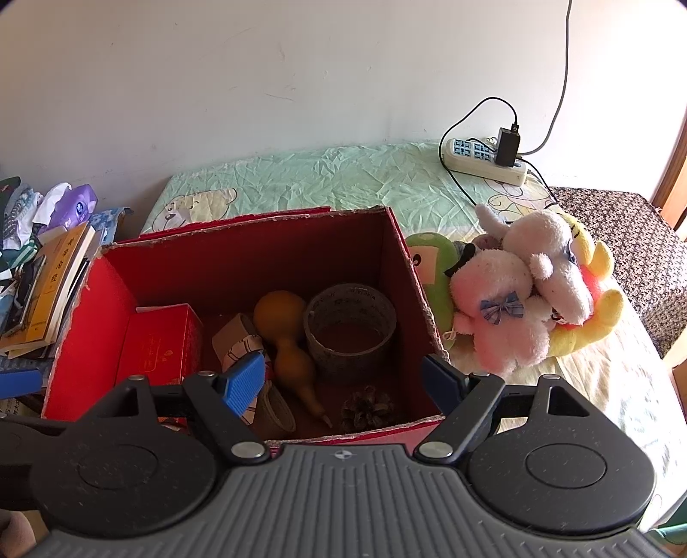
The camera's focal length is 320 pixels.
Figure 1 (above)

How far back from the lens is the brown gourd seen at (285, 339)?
27.2cm.
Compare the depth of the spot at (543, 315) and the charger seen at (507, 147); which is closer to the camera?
The spot at (543, 315).
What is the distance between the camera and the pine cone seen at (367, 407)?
22.6cm.
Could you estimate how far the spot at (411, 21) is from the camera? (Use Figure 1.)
40.6cm.
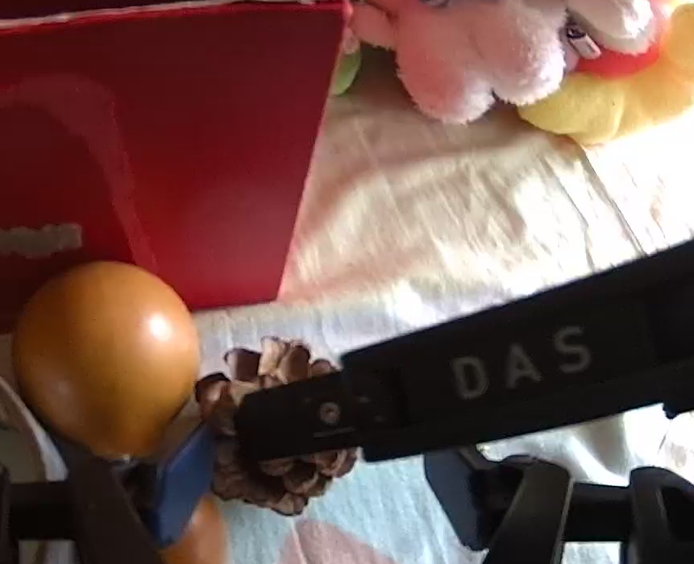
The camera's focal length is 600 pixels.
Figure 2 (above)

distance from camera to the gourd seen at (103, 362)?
14.1cm.
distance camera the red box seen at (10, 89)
9.9cm.
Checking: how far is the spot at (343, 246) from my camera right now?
22.8cm.
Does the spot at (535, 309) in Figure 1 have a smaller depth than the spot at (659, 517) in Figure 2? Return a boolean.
False
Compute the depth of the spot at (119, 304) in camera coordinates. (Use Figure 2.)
14.6cm.
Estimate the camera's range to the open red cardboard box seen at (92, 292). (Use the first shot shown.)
21.4cm.
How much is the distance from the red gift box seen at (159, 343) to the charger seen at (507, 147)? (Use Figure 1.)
55.9cm.
